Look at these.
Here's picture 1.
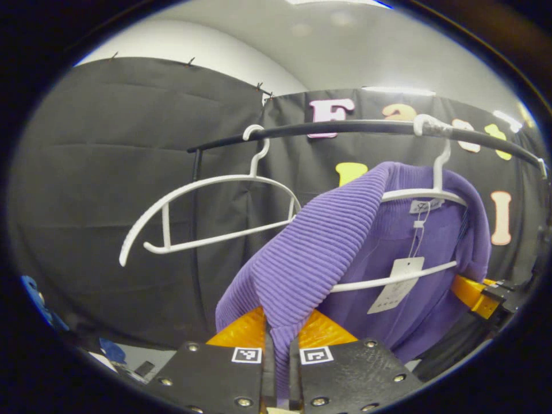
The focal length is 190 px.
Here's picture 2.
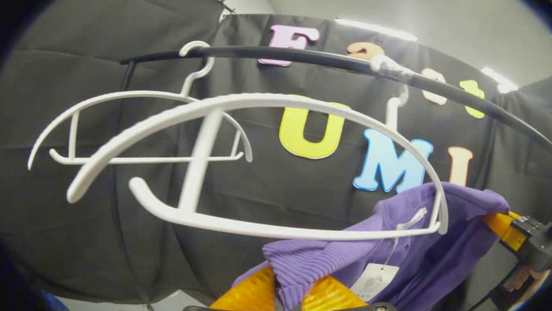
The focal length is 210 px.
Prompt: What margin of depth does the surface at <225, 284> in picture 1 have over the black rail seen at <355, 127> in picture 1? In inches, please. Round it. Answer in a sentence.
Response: The offset in depth of the surface at <225, 284> in picture 1 relative to the black rail seen at <355, 127> in picture 1 is 29 in.

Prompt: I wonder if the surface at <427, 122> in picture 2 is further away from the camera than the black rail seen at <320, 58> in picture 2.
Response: Yes.

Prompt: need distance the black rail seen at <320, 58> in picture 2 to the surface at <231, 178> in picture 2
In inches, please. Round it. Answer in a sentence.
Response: Taking depth into account, the black rail seen at <320, 58> in picture 2 and the surface at <231, 178> in picture 2 are 31 in apart.

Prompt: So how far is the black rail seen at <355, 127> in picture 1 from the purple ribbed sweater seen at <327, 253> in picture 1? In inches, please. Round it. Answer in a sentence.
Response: The segment joining the black rail seen at <355, 127> in picture 1 and the purple ribbed sweater seen at <327, 253> in picture 1 has a length of 7 in.

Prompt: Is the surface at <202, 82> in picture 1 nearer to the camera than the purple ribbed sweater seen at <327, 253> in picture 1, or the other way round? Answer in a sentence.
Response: Out of the purple ribbed sweater seen at <327, 253> in picture 1 and the surface at <202, 82> in picture 1, closest to the camera is the purple ribbed sweater seen at <327, 253> in picture 1.

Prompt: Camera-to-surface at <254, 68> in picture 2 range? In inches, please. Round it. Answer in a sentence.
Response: The camera's distance to the surface at <254, 68> in picture 2 comes out to 39 in.

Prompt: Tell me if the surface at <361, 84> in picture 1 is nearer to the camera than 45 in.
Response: No.

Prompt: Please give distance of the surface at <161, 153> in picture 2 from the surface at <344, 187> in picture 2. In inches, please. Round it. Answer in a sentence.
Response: Measured in 3D, the distance from the surface at <161, 153> in picture 2 to the surface at <344, 187> in picture 2 is 34 in.

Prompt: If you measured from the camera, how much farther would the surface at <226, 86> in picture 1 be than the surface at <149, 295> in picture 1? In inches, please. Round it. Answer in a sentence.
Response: Along the optical axis, the surface at <226, 86> in picture 1 is offset behind the surface at <149, 295> in picture 1 by 12 in.

